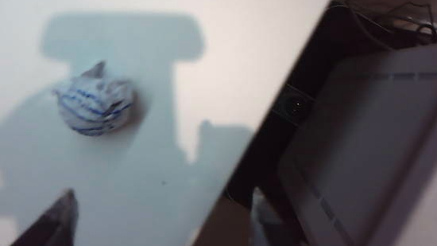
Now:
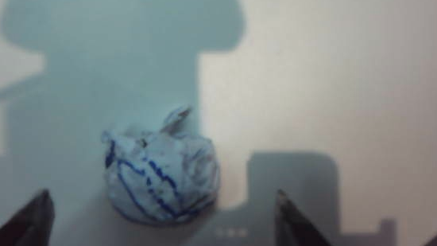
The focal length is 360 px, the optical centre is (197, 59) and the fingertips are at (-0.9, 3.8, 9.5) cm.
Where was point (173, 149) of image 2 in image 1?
[91, 81]
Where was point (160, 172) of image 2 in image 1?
[84, 93]
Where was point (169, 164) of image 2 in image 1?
[89, 88]
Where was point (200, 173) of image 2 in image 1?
[112, 90]
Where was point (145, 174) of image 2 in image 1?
[76, 97]
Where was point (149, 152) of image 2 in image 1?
[76, 86]
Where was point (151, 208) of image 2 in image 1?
[86, 114]
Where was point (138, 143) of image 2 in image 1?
[71, 85]
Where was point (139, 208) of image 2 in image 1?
[80, 118]
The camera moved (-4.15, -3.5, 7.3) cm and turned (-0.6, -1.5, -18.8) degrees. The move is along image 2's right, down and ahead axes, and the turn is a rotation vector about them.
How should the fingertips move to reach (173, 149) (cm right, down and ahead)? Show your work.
Match in image 1: (91, 81)
Lens distortion: small
Without the rotation = (91, 81) rotated by (0.6, 1.5, 18.8) degrees = (100, 44)
Parallax in y = 44 - 149 = -105 px
Pixels from centre = 44 - 59 = -15 px
Depth = (focal length * move down - pixels from centre * move ahead) / parallax = (360 * (-3.5) - (-15) * 7.3) / (-105) = (-1260 - (-109.5)) / (-105) = -1150.5 / (-105) = 11.0 cm
Right of the camera = (x - centre x) * depth / focal length = (173 - 197) * 11.0 / 360 = -0.7 cm
Down from the camera = (y - centre y) * depth / focal length = (149 - 59) * 11.0 / 360 = 2.8 cm
Offset = (right, down, depth) - fingertips = (-0.7, 2.8, 11.0) - (-0.9, 3.8, 9.5) = (0.2, -1.0, 1.5) cm
If I closed now, would that point be between the fingertips? no
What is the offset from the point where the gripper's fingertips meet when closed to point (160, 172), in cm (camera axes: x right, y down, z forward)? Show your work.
Match in image 1: (84, 93)
Lens distortion: small
Without the rotation = (84, 93) rotated by (0.6, 1.5, 18.8) degrees = (90, 53)
Parallax in y = 53 - 172 = -119 px
Pixels from centre = 53 - 59 = -6 px
Depth = (focal length * move down - pixels from centre * move ahead) / parallax = (360 * (-3.5) - (-6) * 7.3) / (-119) = (-1260 - (-43.8)) / (-119) = -1216.2 / (-119) = 10.2 cm
Right of the camera = (x - centre x) * depth / focal length = (160 - 197) * 10.2 / 360 = -1.0 cm
Down from the camera = (y - centre y) * depth / focal length = (172 - 59) * 10.2 / 360 = 3.2 cm
Offset = (right, down, depth) - fingertips = (-1.0, 3.2, 10.2) - (-0.9, 3.8, 9.5) = (-0.1, -0.6, 0.7) cm
If I closed now, would that point be between the fingertips? maybe
